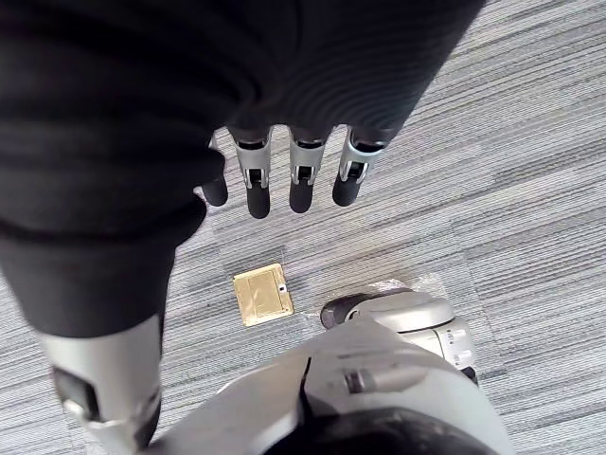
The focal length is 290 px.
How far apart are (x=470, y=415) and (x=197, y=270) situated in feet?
1.864

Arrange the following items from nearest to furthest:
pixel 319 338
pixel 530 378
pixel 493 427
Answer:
1. pixel 493 427
2. pixel 319 338
3. pixel 530 378

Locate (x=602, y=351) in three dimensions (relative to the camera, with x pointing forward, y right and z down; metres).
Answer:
(0.502, 0.552, 0.201)

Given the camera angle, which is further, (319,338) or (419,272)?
(419,272)

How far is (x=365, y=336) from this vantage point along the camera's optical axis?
13.6cm

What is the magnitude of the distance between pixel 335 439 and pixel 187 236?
0.251 feet

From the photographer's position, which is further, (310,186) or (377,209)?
(377,209)

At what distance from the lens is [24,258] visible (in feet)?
0.138

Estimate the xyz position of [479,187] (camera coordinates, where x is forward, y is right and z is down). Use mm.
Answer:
(544, 349, -99)

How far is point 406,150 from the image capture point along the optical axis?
567 mm

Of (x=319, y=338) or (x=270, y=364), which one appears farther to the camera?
(x=319, y=338)

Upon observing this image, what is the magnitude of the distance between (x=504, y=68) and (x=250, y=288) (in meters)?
0.664

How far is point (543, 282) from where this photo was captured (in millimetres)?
522

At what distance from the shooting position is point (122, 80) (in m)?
0.037

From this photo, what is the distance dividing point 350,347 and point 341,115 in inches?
3.39

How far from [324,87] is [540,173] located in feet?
2.149

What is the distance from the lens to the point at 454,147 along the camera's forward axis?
555 millimetres

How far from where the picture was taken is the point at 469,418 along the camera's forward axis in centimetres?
10.3

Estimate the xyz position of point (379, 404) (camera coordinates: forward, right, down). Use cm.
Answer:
(9.7, 2.8, 5.6)

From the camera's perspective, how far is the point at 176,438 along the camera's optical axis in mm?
72

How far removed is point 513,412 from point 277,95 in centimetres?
69.5

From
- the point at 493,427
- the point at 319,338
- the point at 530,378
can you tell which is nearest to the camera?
the point at 493,427

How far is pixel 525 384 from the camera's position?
51.6 cm
